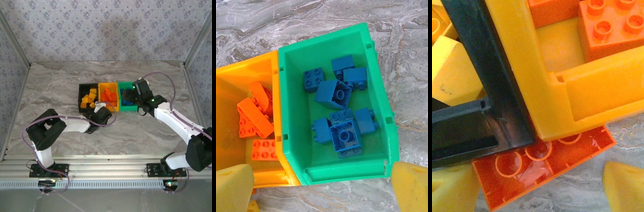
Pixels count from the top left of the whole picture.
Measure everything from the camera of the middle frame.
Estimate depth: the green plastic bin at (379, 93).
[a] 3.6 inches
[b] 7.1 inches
b
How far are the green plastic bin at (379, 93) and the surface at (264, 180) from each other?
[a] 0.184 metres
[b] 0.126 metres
a
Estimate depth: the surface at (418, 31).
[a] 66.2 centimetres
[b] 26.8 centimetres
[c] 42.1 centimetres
b
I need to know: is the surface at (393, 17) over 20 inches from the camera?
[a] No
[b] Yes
a
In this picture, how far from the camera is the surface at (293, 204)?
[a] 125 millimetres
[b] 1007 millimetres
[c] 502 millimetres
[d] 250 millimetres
d
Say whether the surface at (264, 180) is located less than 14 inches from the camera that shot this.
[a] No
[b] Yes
b
